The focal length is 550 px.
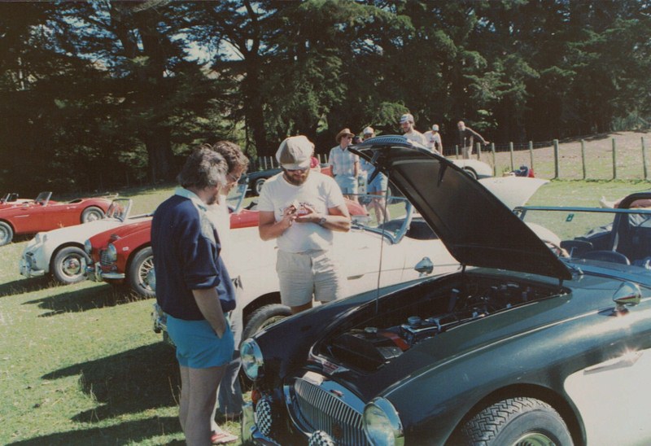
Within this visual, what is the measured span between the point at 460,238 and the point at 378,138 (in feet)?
3.35

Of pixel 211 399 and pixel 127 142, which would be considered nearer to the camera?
pixel 211 399

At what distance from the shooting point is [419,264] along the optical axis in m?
3.86

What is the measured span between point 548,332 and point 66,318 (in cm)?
639

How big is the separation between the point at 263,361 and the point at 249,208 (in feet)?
17.6

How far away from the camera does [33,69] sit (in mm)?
28297

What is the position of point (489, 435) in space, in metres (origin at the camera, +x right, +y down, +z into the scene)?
(0.67, 0.86, 2.23)

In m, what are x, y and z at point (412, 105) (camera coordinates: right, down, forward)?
(5.05, -6.79, 31.61)

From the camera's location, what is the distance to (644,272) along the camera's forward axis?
10.2 feet

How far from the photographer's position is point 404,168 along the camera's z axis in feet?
10.8

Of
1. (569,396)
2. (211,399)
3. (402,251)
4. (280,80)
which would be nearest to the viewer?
(569,396)

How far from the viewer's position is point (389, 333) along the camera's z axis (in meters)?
3.13

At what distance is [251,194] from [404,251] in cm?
1420

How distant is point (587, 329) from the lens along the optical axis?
2568mm

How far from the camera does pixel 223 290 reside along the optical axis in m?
2.99

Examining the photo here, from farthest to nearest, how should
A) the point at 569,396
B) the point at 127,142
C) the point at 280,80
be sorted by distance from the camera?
the point at 127,142, the point at 280,80, the point at 569,396

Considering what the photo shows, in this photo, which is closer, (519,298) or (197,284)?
(197,284)

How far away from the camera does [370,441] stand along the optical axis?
225 centimetres

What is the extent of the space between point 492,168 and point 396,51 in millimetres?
14435

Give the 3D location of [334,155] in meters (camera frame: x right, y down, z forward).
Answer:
(0.15, -1.17, 9.58)

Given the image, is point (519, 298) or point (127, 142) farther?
point (127, 142)

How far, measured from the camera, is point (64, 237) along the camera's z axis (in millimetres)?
9125

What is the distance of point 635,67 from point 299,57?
20.7 metres
